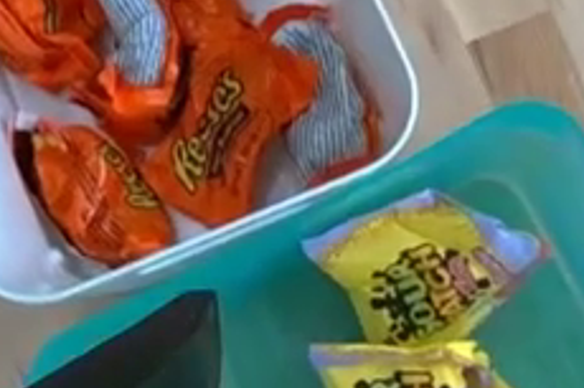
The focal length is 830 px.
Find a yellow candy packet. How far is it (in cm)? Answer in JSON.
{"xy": [430, 262], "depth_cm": 27.6}
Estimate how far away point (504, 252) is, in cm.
27.4
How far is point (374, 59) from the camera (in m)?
0.271
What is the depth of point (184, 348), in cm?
8.9
